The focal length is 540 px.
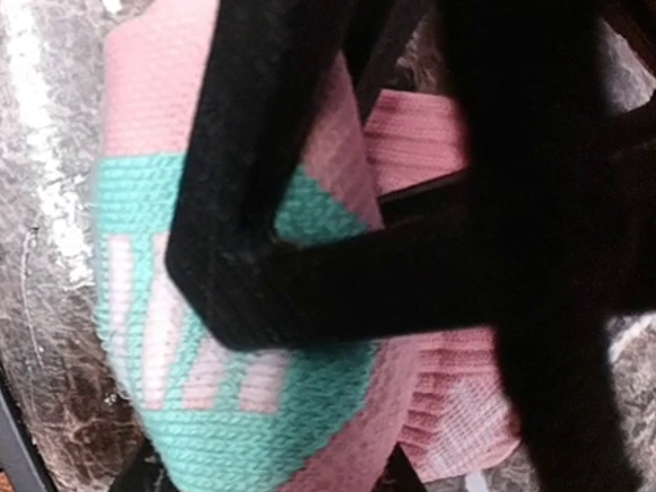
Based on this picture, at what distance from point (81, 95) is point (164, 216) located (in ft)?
0.14

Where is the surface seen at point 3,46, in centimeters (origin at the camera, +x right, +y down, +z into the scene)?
(-5.8, -3.6, 8.0)

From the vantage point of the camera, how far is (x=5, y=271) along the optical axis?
0.09m

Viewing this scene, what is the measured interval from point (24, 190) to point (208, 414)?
2.32 inches

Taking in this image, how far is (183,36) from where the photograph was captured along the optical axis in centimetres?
5.8

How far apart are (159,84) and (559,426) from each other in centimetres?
12.7

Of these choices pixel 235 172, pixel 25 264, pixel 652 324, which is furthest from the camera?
pixel 652 324

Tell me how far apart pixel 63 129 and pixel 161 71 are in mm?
39

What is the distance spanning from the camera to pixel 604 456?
5.47 inches

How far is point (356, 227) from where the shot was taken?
0.193 feet

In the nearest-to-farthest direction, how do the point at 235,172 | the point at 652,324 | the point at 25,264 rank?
the point at 235,172, the point at 25,264, the point at 652,324

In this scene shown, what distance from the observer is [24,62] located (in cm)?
8.2

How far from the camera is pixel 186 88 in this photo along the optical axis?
0.06 m

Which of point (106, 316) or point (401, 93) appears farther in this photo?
point (401, 93)

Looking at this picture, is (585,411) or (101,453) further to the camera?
(585,411)

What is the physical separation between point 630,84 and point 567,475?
0.10 meters

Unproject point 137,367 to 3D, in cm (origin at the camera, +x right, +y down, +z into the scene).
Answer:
(-2.3, 1.5, 6.1)

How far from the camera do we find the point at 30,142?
0.282 ft

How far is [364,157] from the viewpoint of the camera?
0.06 meters

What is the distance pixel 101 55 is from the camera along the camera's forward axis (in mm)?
85

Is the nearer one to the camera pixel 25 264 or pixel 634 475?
pixel 25 264

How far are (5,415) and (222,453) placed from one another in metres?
0.07

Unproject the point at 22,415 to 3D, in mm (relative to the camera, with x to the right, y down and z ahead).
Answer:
(-63, 37, 98)
